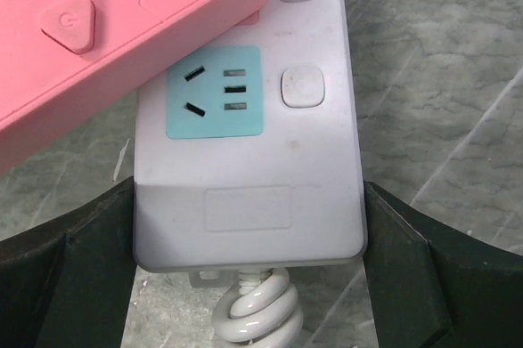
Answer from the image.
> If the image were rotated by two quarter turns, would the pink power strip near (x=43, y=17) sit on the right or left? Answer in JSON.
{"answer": "right"}
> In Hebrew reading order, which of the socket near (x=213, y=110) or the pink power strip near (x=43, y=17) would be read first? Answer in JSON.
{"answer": "the socket"}
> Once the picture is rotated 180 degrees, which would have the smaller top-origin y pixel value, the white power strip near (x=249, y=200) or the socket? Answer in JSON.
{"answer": "the white power strip"}
